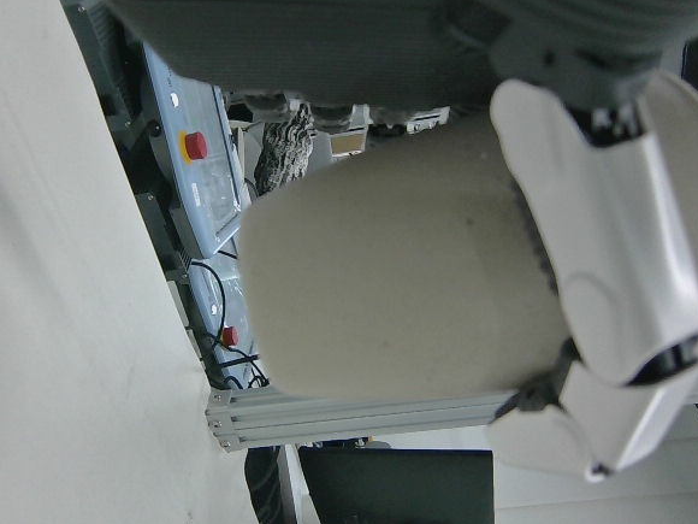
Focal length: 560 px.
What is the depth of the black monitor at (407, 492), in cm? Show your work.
Actual size ≈ 31.7 cm
Edges: (309, 492), (492, 492)
Size in pixels = 492 − 309 = 183 px
Depth = focal length × actual size / size in pixels = 560 × 31.7 / 183 = 97.0 cm
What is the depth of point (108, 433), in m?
0.403
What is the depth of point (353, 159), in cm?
12.6
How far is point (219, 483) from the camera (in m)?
0.605
